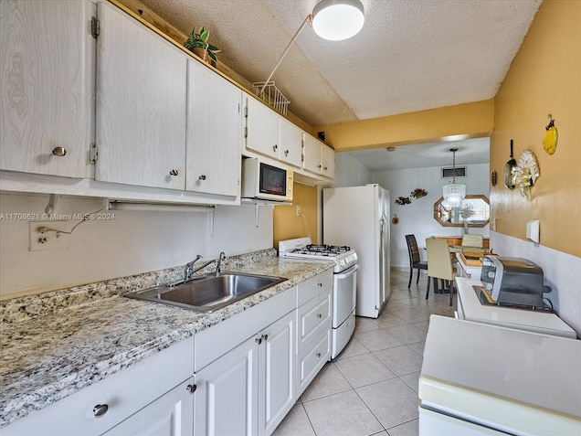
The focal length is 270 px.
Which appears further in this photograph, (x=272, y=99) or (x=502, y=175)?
(x=272, y=99)

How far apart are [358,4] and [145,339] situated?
5.48 ft

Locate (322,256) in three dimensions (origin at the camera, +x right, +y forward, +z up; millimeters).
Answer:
(286, 2381, -337)

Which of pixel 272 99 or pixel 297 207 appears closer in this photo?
pixel 272 99

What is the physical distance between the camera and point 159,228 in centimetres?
152

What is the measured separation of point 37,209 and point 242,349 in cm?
99

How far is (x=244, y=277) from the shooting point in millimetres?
1767

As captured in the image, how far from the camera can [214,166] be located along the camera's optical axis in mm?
1463

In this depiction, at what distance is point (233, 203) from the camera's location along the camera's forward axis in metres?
1.65

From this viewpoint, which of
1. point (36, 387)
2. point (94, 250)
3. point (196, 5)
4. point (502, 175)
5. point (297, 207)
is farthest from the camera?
point (297, 207)

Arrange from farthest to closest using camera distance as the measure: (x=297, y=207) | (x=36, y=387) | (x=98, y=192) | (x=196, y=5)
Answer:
(x=297, y=207) → (x=196, y=5) → (x=98, y=192) → (x=36, y=387)

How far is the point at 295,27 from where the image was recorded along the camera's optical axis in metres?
1.63

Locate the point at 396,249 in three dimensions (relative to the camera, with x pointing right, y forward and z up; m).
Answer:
(2.47, 6.32, -0.72)

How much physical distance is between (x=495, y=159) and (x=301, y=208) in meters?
1.92

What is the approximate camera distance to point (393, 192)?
20.9 ft

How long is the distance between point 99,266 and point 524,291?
1925 millimetres

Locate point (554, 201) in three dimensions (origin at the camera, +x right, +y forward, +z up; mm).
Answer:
(1179, 1205, 74)

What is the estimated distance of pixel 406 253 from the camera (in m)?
6.22

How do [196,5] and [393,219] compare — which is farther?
[393,219]

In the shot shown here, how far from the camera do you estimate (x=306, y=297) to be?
180 centimetres

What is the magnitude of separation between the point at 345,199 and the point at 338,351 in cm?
181

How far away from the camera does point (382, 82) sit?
227 centimetres

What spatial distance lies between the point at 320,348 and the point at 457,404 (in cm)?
154
